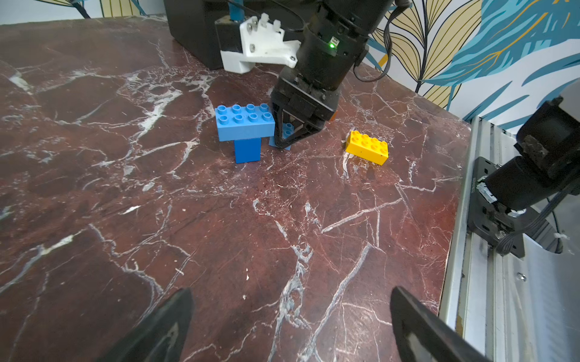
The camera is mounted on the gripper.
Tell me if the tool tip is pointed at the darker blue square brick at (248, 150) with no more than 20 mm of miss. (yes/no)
no

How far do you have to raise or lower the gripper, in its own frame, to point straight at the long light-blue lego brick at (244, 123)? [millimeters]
up by 38

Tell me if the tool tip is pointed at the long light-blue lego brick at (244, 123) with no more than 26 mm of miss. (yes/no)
no

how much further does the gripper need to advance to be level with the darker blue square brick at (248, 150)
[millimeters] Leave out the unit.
182

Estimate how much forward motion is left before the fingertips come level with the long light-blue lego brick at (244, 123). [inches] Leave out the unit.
6.5

